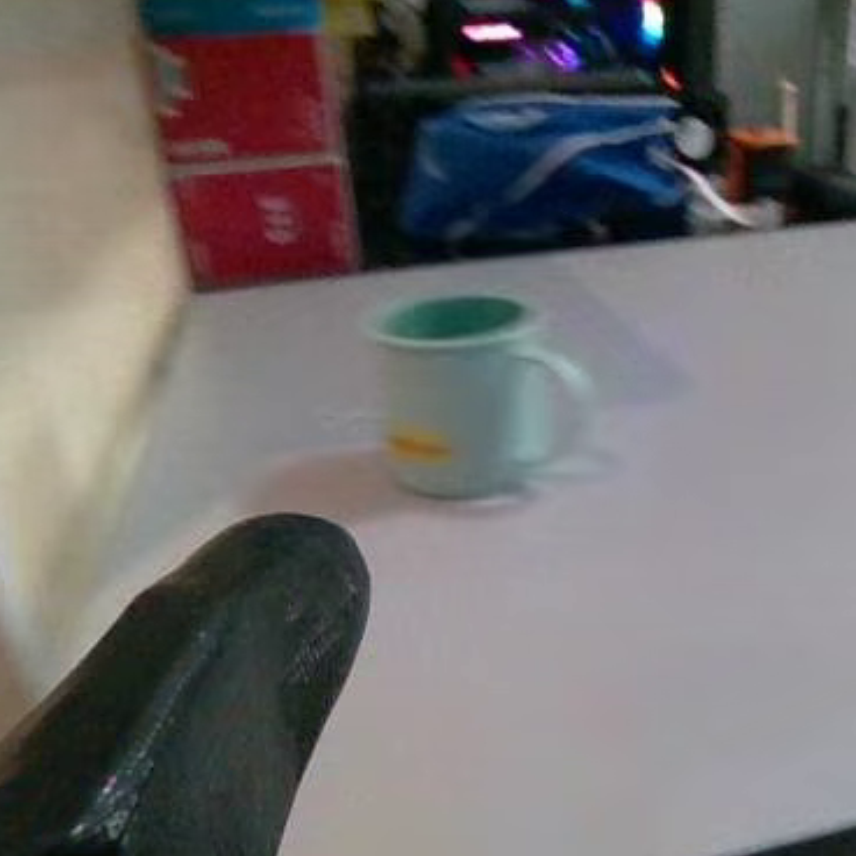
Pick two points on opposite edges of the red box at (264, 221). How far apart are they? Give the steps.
Actual size ≈ 14.9 cm
Edge pixels: (185, 232), (351, 211)
Apparent size = √((351 - 185)² + (232 - 211)²) = 167 px
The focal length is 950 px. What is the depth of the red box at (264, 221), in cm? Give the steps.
Distance = focal length × actual size / apparent size = 950 × 14.9 / 167 = 84.8 cm
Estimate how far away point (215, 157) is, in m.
0.834
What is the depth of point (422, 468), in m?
0.437
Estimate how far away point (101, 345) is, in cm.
52.9
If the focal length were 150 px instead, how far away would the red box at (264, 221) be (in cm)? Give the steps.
Distance = focal length × actual size / apparent size = 150 × 14.9 / 167 = 13.4 cm
